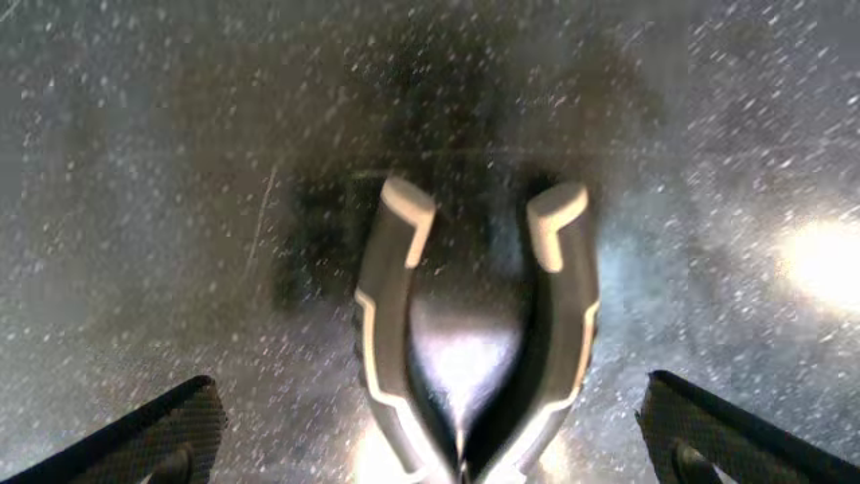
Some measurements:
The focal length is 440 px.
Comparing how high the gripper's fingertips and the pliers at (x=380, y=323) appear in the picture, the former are lower.
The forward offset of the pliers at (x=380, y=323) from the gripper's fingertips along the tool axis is 1.1 cm.
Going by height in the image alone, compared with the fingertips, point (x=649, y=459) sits lower.
